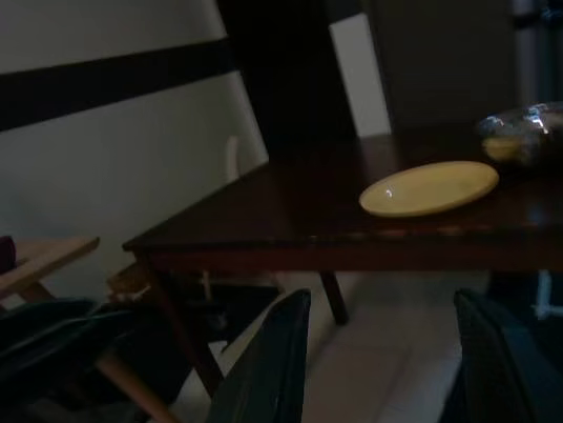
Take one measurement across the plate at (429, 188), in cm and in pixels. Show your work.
Real size ≈ 19.6 cm
Edge pixels: (362, 207), (495, 171)
Size in pixels = √((495 - 362)² + (207 - 171)²) = 138 px
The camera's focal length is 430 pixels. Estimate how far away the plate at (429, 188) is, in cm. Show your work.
Depth = focal length × real size / size in pixels = 430 × 19.6 / 138 = 61.1 cm
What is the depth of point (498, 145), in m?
0.62
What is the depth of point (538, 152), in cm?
58.5
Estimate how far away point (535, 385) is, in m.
0.07
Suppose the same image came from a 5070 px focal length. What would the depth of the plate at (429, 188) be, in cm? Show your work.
Depth = focal length × real size / size in pixels = 5070 × 19.6 / 138 = 720.1 cm
